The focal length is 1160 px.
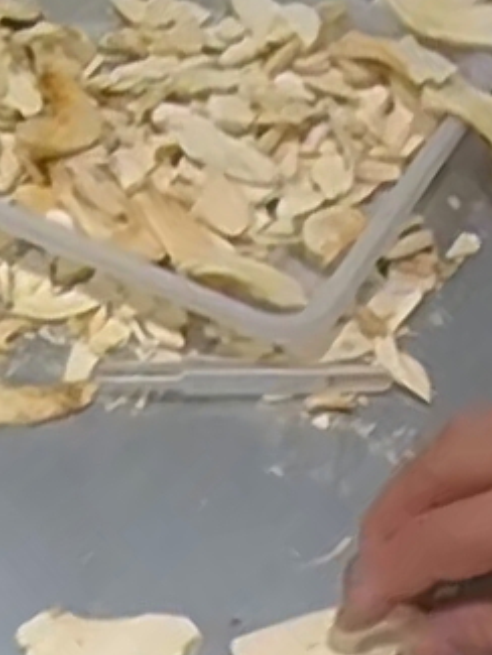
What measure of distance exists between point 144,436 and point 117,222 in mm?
96

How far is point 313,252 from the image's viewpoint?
484 mm

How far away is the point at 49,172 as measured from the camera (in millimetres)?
500

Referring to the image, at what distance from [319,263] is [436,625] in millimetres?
178

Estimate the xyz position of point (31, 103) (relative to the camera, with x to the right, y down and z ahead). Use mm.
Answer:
(-93, -96, 515)

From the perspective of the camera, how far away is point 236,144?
508mm

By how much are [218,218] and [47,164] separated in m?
0.08

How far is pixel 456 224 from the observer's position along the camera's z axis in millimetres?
511

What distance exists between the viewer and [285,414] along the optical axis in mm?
444

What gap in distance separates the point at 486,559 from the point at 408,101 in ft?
0.83

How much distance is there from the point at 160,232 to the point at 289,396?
90 millimetres

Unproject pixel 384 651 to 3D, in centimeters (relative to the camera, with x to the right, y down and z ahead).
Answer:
(4.5, 10.6, 37.5)

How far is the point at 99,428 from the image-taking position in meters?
0.44

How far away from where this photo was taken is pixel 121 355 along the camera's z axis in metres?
0.46

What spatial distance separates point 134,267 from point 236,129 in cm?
10.4

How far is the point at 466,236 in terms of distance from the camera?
499mm

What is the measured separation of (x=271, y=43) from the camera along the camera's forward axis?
0.55 metres

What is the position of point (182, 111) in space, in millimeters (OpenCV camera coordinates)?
(-28, -96, 529)
